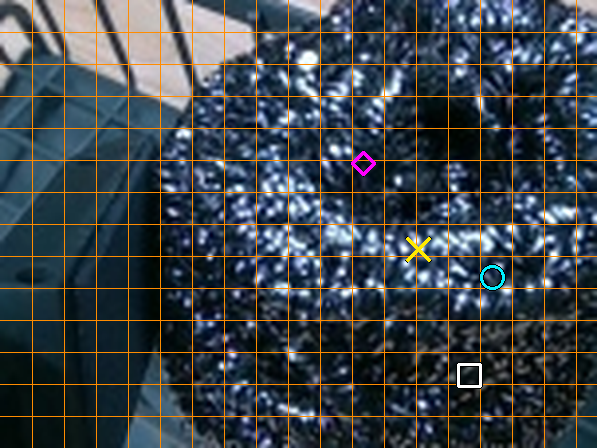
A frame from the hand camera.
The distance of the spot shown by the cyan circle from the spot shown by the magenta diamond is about 18 millimetres.
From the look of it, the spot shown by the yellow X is 73 millimetres from the camera.
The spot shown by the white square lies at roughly 76 millimetres from the camera.
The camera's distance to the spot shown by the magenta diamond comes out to 83 millimetres.
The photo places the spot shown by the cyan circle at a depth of 72 millimetres.
